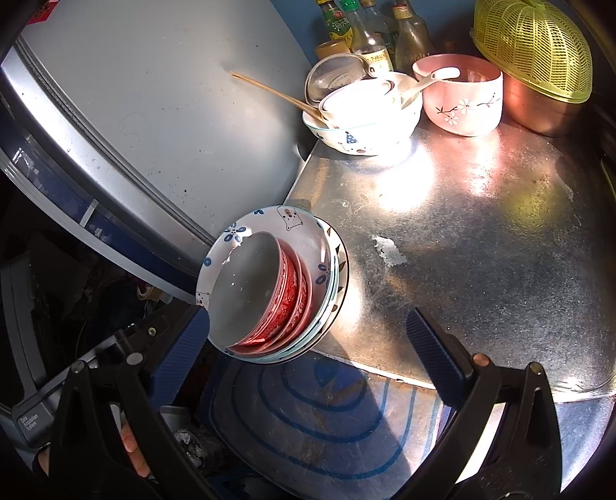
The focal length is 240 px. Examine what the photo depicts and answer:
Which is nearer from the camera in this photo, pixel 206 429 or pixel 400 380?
pixel 400 380

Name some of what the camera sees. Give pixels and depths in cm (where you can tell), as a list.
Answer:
- spoon (442, 74): 19.5 cm
- metal counter (462, 250): 21.9 cm
- copper pot (538, 110)
- clear blue-ringed cover (327, 415)

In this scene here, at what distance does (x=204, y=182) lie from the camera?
321 millimetres

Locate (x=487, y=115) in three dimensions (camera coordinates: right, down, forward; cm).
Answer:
(26.4, -18.5, 22.5)

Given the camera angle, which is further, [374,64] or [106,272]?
[106,272]

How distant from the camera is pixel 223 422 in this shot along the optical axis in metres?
0.233

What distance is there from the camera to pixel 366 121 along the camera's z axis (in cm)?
26.6

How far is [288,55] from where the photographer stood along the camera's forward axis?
0.404m

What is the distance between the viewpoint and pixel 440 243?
236mm

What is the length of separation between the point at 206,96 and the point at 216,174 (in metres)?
0.128

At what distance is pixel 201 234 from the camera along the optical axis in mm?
331

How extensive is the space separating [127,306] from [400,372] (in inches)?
91.07

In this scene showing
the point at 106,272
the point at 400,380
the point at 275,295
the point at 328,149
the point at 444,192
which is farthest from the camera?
the point at 106,272

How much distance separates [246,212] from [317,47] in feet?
1.168

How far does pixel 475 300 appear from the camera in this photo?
18.7 centimetres

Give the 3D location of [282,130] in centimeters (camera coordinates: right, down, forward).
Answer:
(-4.3, -22.6, 43.4)

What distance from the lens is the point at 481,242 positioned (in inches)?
8.29

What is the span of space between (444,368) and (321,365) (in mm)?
190
